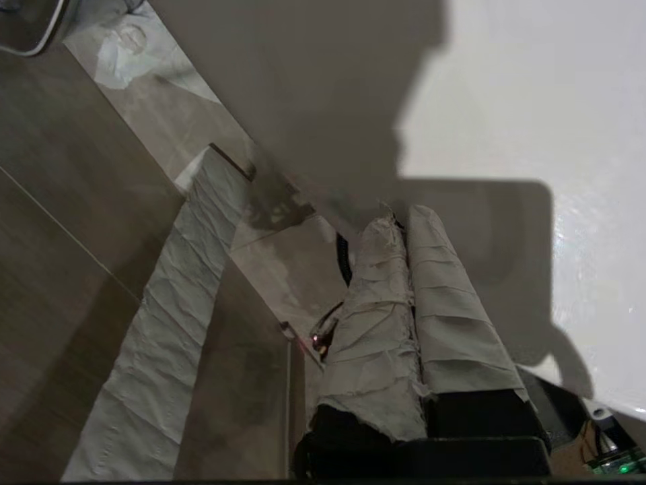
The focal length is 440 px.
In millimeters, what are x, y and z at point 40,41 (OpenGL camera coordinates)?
(-237, 170, -389)

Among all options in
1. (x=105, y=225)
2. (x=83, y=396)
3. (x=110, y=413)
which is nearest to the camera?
(x=110, y=413)

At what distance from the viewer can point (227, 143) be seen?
75.8 cm

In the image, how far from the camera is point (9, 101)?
1.770 feet

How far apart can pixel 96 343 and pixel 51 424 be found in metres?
0.106

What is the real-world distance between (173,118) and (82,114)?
0.127 m

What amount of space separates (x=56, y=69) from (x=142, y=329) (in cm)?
43.9

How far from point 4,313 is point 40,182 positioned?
7.01 inches

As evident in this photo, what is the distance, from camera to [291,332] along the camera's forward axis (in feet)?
3.570

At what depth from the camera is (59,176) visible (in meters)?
0.564

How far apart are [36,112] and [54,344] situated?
30.4 cm

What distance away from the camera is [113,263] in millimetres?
589

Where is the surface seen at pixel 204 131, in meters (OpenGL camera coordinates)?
(-0.194, 0.183, -0.742)

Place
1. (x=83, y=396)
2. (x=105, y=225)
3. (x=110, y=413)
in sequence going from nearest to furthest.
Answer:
1. (x=110, y=413)
2. (x=83, y=396)
3. (x=105, y=225)

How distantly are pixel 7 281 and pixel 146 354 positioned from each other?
15.2 cm

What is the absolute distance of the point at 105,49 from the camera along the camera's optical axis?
2.158 ft

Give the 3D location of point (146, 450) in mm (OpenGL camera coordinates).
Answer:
(-147, -175, -374)

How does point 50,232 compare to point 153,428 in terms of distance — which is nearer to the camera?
point 153,428

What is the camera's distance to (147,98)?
703mm

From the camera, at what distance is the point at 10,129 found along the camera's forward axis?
0.523 m

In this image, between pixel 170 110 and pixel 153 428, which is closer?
pixel 153 428

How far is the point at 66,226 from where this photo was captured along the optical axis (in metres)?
0.540

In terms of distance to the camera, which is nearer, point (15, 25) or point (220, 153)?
point (15, 25)
